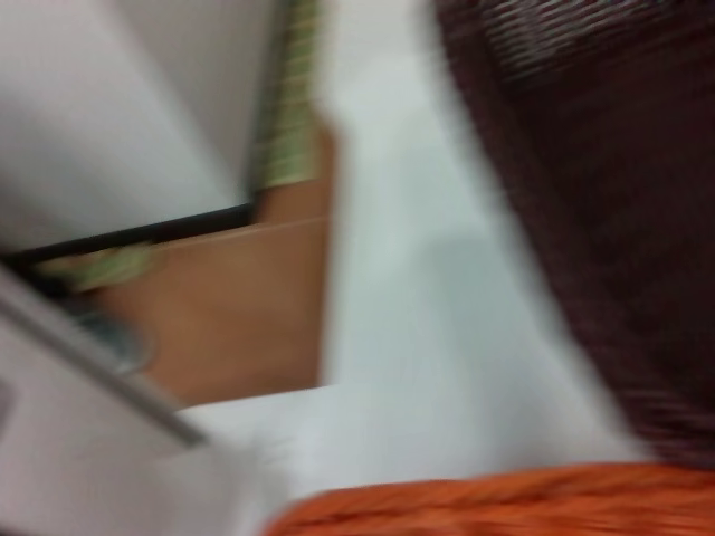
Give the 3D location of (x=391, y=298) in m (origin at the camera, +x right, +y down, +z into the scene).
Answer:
(0.015, 0.017, 0.387)

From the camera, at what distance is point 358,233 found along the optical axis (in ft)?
1.382

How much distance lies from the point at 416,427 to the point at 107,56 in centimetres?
62.0

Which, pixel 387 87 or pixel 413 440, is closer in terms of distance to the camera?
pixel 413 440

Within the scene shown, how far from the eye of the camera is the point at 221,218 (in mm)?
1023

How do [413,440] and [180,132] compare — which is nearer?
[413,440]

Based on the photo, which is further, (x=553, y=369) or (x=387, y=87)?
(x=387, y=87)

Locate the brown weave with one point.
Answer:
(592, 213)

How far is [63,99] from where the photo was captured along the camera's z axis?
0.825m

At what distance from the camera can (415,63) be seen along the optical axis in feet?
1.601

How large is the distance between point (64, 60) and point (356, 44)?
0.424 meters

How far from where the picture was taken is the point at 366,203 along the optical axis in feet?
1.416

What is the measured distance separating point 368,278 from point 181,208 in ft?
2.243

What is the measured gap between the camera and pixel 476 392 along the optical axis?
340mm

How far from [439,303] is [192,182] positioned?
672mm

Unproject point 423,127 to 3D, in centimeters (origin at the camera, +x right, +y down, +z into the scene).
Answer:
(3.9, -9.4, 45.0)

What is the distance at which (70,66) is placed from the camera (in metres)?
0.781

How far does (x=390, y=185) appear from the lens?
433 mm
